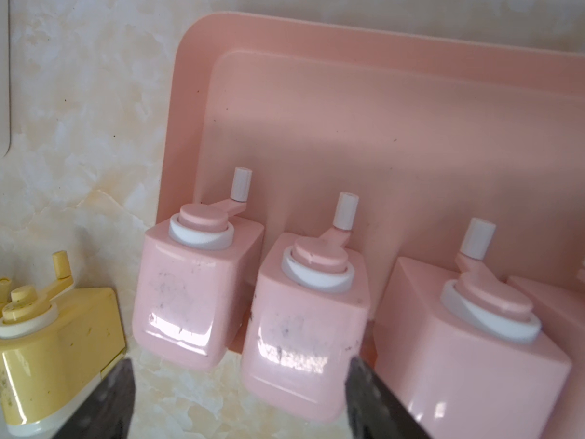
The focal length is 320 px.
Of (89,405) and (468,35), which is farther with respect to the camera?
(468,35)

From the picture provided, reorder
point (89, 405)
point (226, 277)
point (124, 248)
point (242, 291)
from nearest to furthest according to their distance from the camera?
point (89, 405), point (226, 277), point (242, 291), point (124, 248)

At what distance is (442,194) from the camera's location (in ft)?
0.694

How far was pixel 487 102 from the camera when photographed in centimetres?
19.9

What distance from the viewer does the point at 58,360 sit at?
7.75 inches

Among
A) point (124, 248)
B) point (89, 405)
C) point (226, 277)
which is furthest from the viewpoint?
point (124, 248)

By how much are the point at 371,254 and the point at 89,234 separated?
0.727 feet

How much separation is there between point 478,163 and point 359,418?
0.536 ft

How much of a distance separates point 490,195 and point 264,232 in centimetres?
13.6

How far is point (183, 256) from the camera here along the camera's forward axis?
0.154 meters

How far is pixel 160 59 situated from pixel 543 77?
0.224 m

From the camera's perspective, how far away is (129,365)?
88 mm

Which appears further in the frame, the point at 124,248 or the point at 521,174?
the point at 124,248

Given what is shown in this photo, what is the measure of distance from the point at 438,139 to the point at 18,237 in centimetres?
34.3

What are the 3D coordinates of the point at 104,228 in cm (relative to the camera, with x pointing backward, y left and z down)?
(-24.7, 15.7, 0.7)

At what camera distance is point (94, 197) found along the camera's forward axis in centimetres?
24.2

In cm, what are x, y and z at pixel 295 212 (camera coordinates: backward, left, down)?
(-22.3, 0.0, -0.5)

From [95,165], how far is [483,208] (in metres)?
0.271

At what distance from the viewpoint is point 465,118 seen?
202 mm

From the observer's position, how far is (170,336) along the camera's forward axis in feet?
0.535

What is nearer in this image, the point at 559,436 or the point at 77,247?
the point at 559,436

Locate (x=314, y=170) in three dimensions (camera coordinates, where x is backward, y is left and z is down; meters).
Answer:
(-0.216, -0.012, -0.031)

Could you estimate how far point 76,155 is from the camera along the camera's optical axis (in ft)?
0.777
